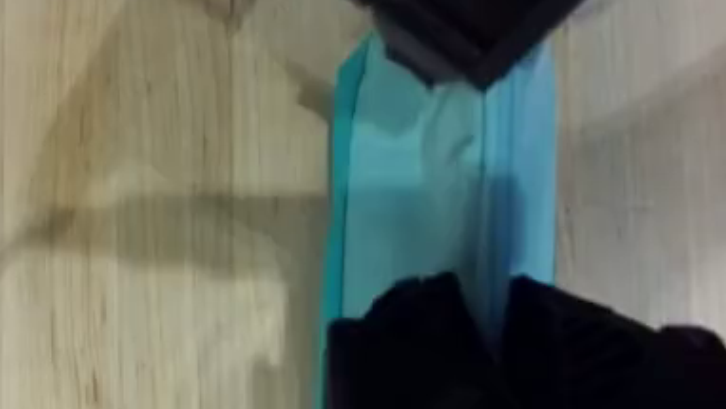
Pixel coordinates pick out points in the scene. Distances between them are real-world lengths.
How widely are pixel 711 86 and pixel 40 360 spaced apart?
0.29 metres

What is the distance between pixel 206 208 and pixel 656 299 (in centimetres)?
18.4

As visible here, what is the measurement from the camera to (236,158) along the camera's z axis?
27.6cm

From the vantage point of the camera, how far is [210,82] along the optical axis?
0.28 metres

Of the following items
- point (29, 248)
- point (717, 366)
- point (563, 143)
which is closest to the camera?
point (717, 366)

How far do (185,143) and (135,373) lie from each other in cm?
9.3

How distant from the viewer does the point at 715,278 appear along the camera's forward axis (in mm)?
289

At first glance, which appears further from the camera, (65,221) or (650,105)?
(650,105)

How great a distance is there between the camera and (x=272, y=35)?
0.28 m

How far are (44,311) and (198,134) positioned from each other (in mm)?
93

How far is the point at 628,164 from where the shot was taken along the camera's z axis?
29.0 cm

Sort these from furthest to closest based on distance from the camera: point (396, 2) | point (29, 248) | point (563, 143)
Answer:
point (563, 143) → point (29, 248) → point (396, 2)

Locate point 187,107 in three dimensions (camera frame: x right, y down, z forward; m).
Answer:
(-0.071, -0.039, 0.276)

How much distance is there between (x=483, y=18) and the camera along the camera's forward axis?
0.435ft

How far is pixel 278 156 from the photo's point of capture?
277 millimetres

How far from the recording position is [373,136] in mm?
229

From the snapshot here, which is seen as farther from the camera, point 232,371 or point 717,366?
point 232,371

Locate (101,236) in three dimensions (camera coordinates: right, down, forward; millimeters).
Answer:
(-104, 13, 268)

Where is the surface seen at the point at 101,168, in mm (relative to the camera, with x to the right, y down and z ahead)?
(-104, -14, 271)

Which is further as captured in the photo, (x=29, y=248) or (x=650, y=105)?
(x=650, y=105)

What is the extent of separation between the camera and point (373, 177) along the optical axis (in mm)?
226

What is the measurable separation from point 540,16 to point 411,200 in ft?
0.32

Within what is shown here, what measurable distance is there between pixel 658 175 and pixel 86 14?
0.789 feet
